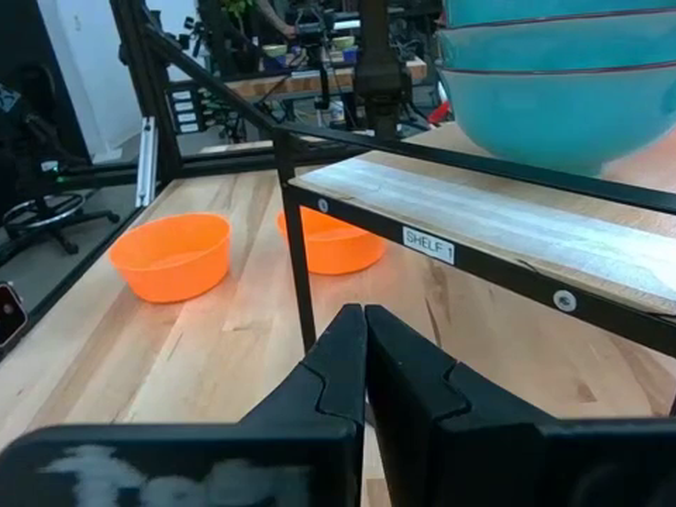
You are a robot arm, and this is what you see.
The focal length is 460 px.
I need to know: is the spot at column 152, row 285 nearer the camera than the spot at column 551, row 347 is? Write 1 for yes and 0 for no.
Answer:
0
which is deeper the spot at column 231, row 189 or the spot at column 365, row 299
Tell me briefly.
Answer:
The spot at column 231, row 189, by depth.
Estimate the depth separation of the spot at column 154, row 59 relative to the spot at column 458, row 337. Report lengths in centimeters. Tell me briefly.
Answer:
The spot at column 154, row 59 is farther by 37.6 centimeters.
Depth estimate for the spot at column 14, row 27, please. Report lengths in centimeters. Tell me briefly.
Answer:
250.9 centimeters or so.
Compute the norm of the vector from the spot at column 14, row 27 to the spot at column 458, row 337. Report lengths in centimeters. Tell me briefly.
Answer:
Straight line: 317.0 centimeters.
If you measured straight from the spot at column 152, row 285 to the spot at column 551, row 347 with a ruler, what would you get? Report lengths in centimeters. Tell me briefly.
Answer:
~34.0 centimeters
